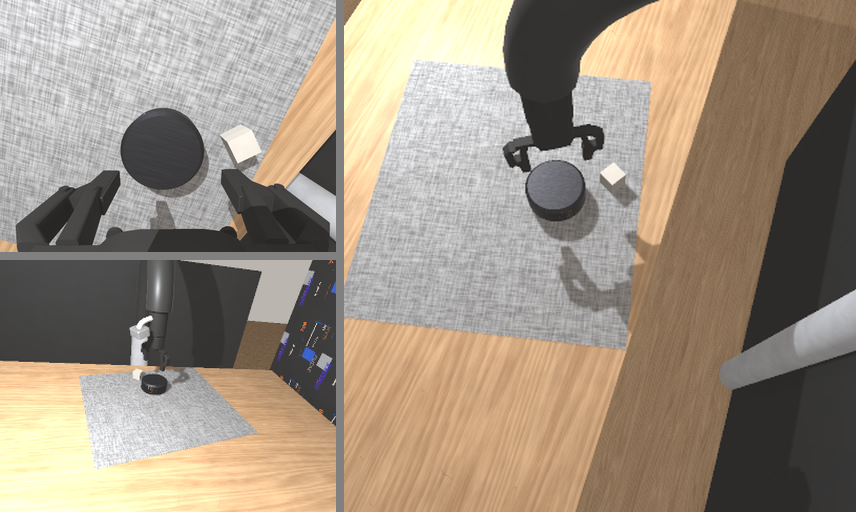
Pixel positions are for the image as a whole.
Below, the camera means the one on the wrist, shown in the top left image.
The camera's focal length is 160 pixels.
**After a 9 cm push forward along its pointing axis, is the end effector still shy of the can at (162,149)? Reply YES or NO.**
NO

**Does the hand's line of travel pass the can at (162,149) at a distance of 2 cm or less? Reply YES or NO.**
YES

